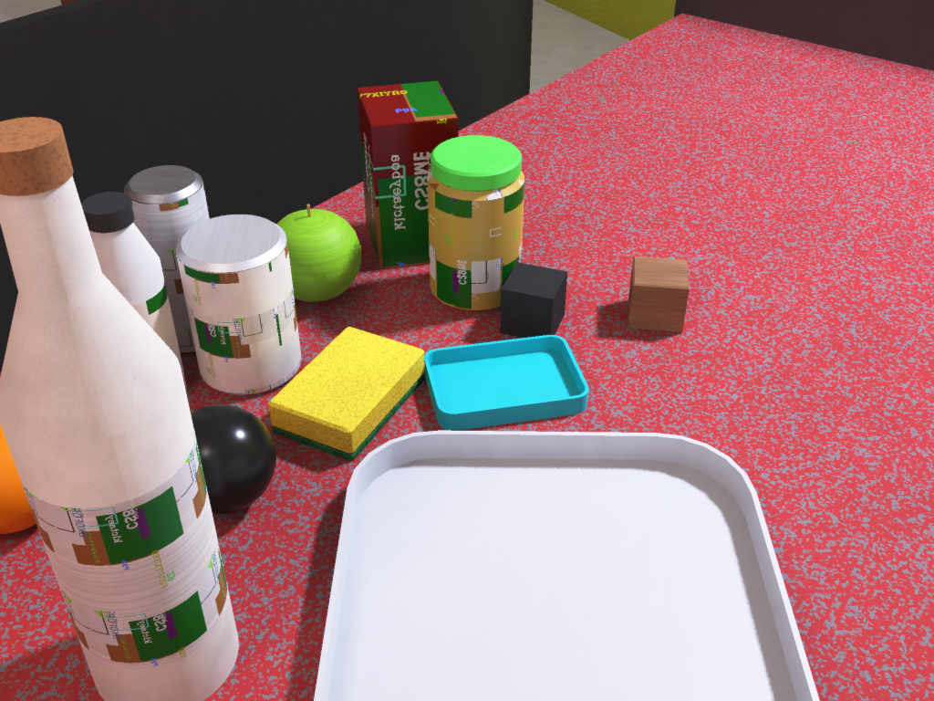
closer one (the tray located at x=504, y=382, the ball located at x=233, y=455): The ball
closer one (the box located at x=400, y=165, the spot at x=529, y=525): The spot at x=529, y=525
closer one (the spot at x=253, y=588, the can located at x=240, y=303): The spot at x=253, y=588
